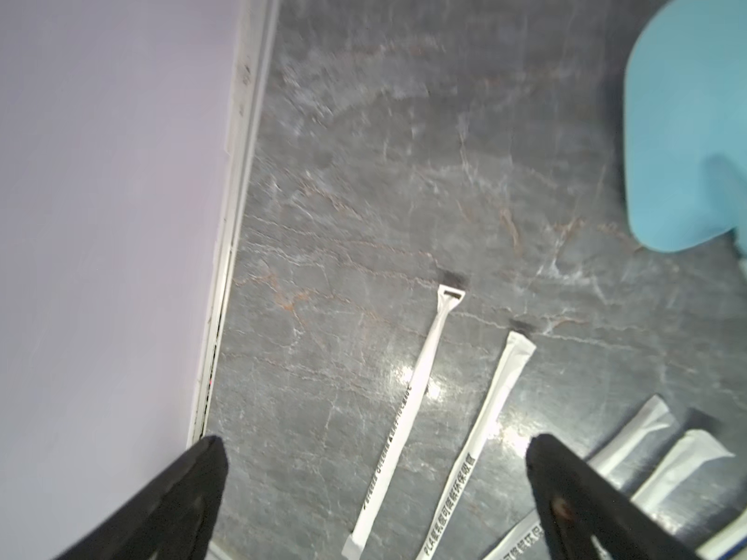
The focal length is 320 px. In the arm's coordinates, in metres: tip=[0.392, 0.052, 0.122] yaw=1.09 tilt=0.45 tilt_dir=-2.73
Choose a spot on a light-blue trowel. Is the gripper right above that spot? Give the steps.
Light-blue trowel: at (718, 82)
Spot straight below the gripper: (430, 331)
Gap right in the image ≈ 0.112 m
Gap up in the image ≈ 0.115 m
Image right, in the arm's axes = (cos(yaw), sin(yaw)) = (cos(1.09), sin(1.09)) = (0.462, 0.887)
Image up, in the arm's axes = (-sin(yaw), cos(yaw)) = (-0.887, 0.462)
Move = gap right × image right + gap up × image up = 0.112 × (0.462, 0.887) + 0.115 × (-0.887, 0.462) = (-0.050, 0.152) m
Target = tip + move = (0.392, 0.052) + (-0.050, 0.152) = (0.342, 0.204) m
Distance to move = √((-0.050)² + 0.152²) = 0.160 m
Lined up (within 0.02 m)? 0.160 ≥ 0.02, so no
